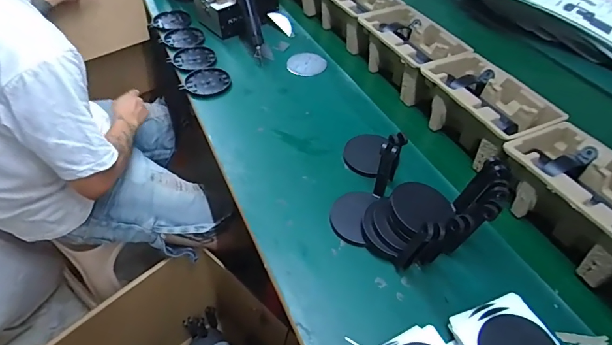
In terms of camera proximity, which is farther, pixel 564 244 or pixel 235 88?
pixel 235 88

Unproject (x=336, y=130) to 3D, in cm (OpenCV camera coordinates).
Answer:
(5.9, -8.3, 77.6)

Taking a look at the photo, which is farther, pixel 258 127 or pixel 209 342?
pixel 209 342

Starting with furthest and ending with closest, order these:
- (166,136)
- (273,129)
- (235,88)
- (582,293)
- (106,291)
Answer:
(166,136), (106,291), (235,88), (273,129), (582,293)

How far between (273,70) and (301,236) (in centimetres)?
46.0

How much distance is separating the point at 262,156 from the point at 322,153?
11.1 cm

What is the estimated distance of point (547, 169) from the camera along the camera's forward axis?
0.591 m

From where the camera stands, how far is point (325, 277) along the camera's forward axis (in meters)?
0.575

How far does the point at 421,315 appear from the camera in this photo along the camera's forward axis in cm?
51.1

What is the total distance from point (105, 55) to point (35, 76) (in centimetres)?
64.7

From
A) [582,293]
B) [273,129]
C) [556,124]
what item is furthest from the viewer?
[273,129]

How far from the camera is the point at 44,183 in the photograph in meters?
0.769

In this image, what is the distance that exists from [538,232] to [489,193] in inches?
8.14

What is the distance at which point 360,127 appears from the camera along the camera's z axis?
0.776 m

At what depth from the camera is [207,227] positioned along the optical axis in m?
0.900

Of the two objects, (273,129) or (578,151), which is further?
(273,129)

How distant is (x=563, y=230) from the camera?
0.606 metres

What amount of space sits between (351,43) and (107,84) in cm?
79.5

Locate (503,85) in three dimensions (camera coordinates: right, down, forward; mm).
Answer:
(373, -165, 750)

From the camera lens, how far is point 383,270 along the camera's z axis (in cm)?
57.6

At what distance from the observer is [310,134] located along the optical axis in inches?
30.16

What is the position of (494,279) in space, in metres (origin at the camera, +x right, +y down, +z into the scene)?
(0.271, 0.153, 0.573)

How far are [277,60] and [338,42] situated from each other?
19.7cm
